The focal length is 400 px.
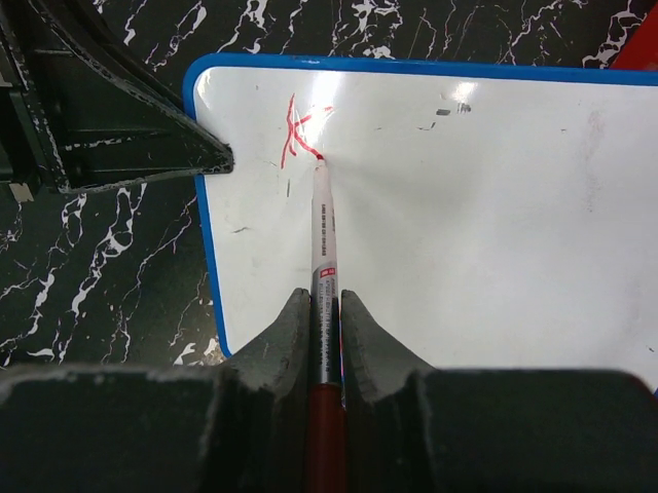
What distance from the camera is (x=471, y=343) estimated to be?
252 mm

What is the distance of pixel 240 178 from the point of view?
0.225 metres

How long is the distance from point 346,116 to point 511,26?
26.1cm

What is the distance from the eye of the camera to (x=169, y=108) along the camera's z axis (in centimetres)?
19.1

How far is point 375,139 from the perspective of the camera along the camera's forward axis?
211 millimetres

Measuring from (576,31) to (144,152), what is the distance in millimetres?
381

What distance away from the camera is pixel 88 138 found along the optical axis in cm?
18.6

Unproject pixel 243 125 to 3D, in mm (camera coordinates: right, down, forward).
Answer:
(-47, -65, 210)

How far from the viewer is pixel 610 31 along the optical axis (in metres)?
0.356

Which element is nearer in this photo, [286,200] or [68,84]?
[68,84]

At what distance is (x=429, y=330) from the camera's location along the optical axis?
25.5 centimetres

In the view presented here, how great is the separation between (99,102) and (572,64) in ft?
1.226

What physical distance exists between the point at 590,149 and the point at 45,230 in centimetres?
41.5

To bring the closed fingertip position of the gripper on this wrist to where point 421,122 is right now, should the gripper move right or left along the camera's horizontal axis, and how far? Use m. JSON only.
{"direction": "right", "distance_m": 0.046}

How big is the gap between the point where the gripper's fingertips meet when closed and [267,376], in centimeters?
7.6

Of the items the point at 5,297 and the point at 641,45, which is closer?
the point at 641,45

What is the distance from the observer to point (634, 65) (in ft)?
0.959

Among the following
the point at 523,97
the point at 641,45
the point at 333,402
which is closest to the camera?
the point at 333,402

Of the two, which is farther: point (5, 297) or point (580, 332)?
point (5, 297)

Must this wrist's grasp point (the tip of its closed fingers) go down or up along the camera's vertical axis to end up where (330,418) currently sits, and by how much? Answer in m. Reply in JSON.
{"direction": "down", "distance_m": 0.022}

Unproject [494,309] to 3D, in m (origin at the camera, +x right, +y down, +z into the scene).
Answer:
(0.096, 0.035, 0.239)

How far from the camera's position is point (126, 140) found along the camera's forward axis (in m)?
0.192

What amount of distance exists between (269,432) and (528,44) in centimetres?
41.5

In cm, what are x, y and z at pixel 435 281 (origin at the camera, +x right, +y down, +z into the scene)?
(6.1, 1.8, 24.0)

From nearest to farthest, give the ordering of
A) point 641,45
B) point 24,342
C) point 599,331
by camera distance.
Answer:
point 599,331
point 641,45
point 24,342

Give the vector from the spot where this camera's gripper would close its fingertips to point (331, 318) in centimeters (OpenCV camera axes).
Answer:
(0.1, 0.2, -1.9)

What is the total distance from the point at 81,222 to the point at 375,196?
27.8 centimetres
